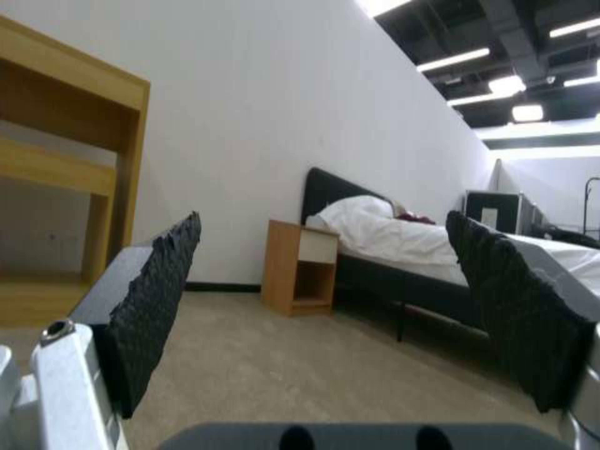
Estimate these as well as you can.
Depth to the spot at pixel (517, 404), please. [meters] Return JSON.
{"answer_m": 1.264}
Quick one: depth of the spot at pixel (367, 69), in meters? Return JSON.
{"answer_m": 2.962}
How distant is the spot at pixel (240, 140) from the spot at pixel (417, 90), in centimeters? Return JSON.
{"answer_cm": 242.7}
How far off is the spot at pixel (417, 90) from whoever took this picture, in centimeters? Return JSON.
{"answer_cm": 358.9}
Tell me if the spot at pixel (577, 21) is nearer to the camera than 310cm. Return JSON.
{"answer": false}
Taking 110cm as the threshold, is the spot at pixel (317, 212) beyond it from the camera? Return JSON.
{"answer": true}
